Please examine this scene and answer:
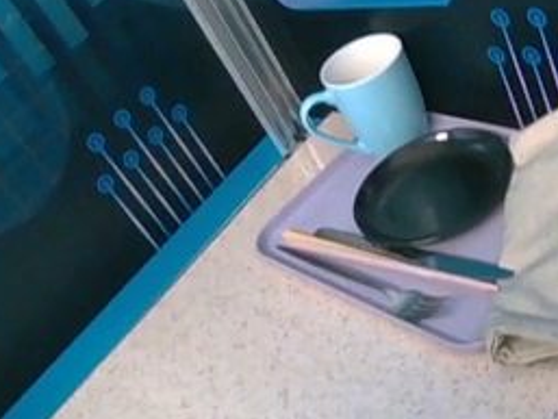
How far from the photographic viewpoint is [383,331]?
0.68 m

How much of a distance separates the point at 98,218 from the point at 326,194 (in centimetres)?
23.3

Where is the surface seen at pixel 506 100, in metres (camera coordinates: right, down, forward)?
(0.212, -0.101, 0.771)

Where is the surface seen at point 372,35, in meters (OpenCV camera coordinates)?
(0.091, -0.170, 0.822)

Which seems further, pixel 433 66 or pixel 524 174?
pixel 433 66

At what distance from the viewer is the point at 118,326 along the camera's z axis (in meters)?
0.87

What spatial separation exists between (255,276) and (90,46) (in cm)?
28.0

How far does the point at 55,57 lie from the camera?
2.766 feet

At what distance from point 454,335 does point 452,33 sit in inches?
11.28

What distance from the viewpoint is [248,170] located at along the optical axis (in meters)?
0.99

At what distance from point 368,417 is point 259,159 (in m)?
0.44

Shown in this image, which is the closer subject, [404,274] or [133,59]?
[404,274]

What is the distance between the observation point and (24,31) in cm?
82.2

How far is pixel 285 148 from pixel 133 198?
191 mm

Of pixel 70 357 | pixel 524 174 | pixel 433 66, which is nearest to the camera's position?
pixel 524 174

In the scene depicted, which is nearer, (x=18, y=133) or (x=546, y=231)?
(x=546, y=231)

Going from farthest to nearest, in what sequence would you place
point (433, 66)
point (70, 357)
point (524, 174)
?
point (70, 357), point (433, 66), point (524, 174)

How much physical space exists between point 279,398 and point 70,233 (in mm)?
311

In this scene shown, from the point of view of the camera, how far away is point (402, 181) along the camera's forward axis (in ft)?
2.57

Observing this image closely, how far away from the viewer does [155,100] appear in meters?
0.92

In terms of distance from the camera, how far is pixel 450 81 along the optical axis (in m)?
0.81

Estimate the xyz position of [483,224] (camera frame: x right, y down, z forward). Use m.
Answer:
(0.171, 0.013, 0.701)

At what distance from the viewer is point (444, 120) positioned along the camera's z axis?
2.744 feet
